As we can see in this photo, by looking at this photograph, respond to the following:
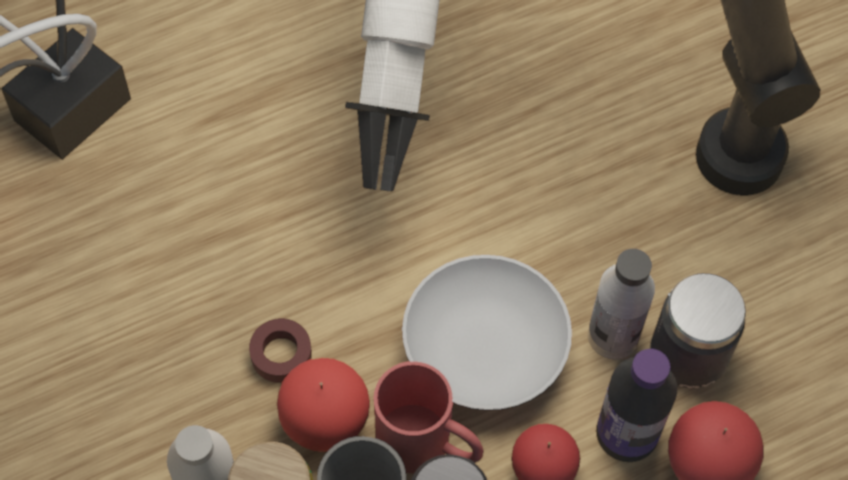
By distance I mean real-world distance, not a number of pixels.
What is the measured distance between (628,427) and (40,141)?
64.2cm

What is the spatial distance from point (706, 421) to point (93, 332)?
22.15 inches

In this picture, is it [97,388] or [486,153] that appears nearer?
[97,388]

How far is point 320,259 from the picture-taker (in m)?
1.482

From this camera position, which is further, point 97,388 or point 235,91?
point 235,91

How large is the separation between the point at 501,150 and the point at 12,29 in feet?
1.573

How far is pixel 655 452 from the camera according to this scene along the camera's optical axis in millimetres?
1397

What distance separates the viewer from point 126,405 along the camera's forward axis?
55.53 inches

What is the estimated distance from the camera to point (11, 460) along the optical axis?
138.5cm

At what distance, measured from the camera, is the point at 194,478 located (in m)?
1.280

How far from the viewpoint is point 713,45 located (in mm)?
1604

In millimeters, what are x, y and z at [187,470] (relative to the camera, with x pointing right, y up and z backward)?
(-194, -189, -1277)

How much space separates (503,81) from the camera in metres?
1.580

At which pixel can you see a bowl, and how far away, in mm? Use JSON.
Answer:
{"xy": [489, 330], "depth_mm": 1446}

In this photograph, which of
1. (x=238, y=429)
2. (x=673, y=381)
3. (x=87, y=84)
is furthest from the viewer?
(x=87, y=84)

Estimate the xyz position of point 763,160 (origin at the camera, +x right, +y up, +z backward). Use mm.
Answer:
(326, 76, -1500)

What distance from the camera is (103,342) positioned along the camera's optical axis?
143.9cm

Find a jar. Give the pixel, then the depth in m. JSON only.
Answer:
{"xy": [700, 328], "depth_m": 1.344}

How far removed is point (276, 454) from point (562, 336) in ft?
0.984
